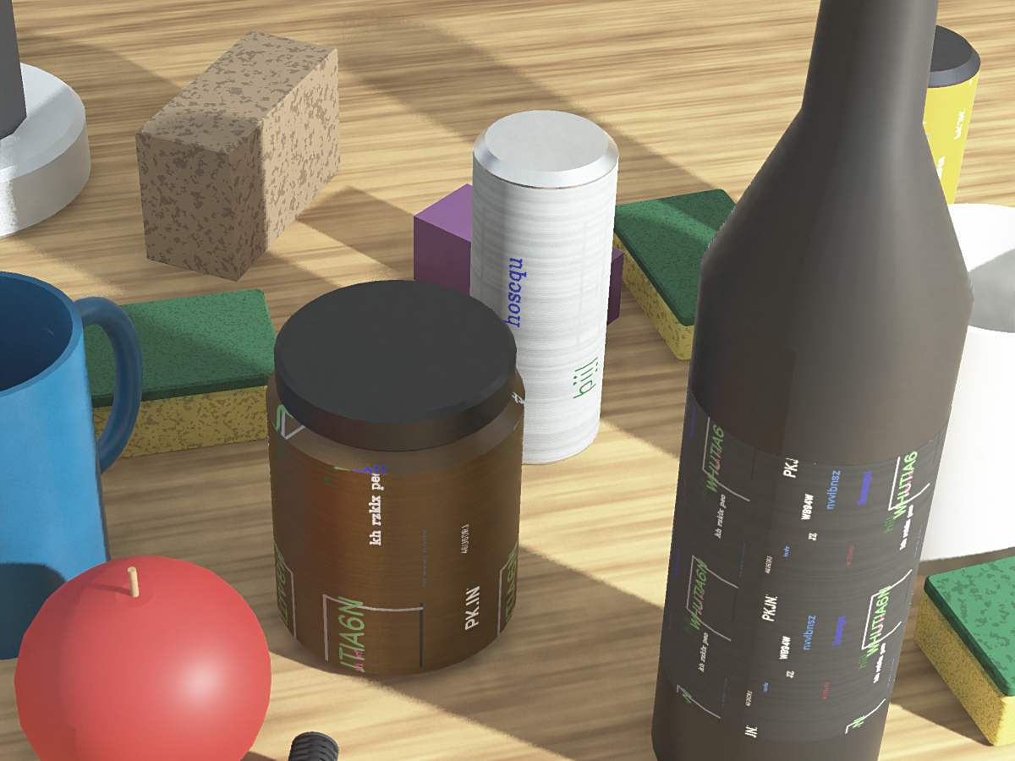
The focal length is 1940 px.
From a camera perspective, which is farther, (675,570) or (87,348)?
(87,348)

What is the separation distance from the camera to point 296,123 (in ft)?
2.90

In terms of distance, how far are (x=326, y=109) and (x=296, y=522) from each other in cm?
32.1

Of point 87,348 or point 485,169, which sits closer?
point 485,169

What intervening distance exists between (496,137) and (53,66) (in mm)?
402

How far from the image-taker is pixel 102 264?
87.4 cm

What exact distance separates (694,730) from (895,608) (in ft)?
0.26

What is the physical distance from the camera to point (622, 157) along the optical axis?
0.96 metres

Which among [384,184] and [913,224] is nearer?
[913,224]

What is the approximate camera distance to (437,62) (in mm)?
1040

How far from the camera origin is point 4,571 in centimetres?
65.1

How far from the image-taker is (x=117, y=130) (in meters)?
0.97

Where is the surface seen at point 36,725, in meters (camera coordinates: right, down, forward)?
(-0.143, 0.105, 0.590)

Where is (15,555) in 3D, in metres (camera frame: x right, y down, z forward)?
(-0.164, 0.059, 0.649)

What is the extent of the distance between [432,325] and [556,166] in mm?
86

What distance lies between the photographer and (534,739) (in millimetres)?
651

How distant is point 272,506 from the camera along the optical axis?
0.66m
